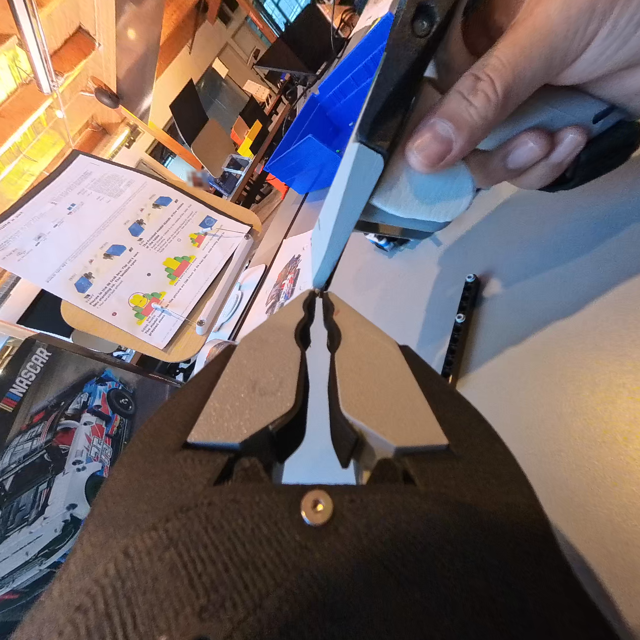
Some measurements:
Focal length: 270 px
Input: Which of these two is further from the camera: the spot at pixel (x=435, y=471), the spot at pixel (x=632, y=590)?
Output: the spot at pixel (x=632, y=590)
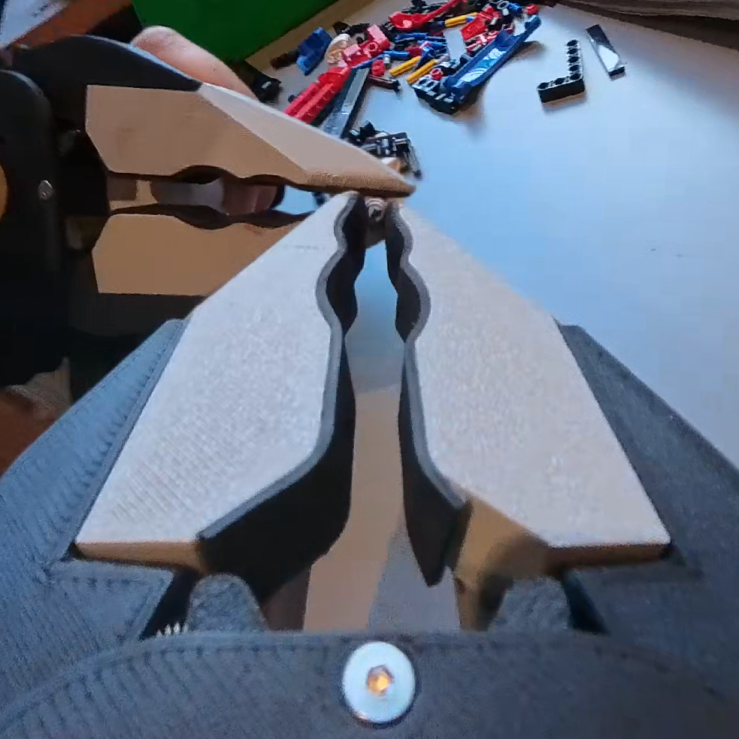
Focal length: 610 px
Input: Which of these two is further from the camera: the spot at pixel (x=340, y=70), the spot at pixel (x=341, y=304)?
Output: the spot at pixel (x=340, y=70)
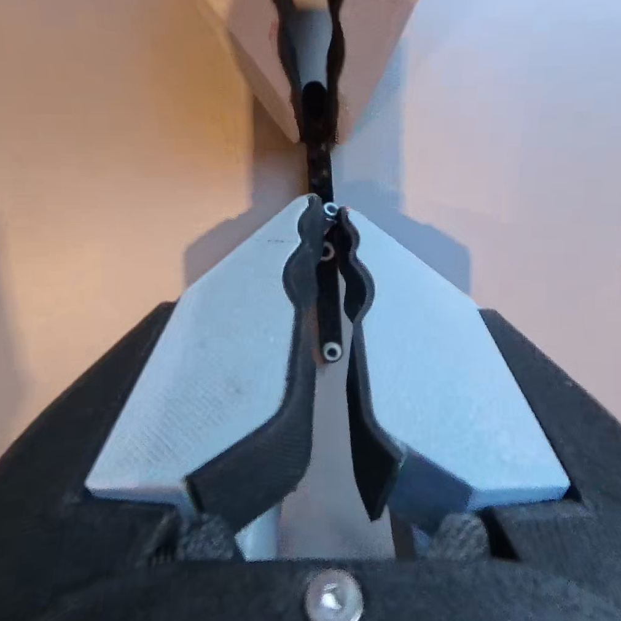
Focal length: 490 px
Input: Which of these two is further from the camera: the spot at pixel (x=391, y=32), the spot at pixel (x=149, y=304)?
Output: the spot at pixel (x=149, y=304)
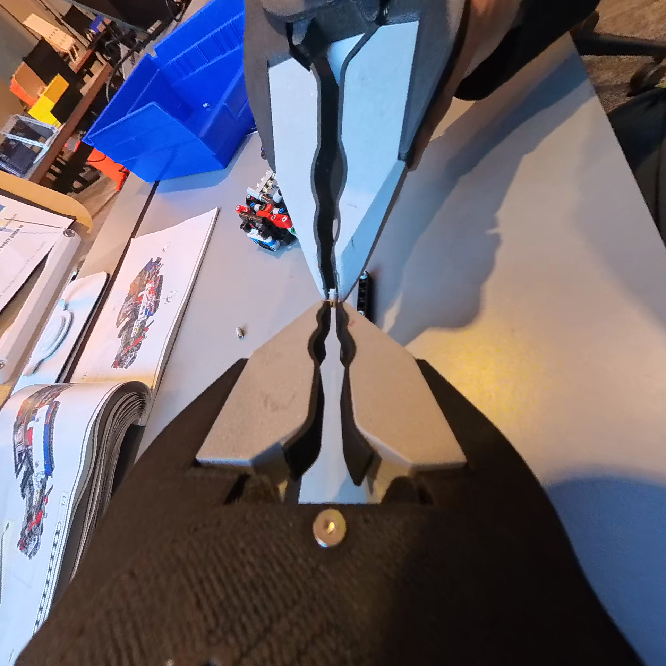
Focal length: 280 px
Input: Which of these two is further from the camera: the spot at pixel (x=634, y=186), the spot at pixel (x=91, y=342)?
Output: the spot at pixel (x=91, y=342)
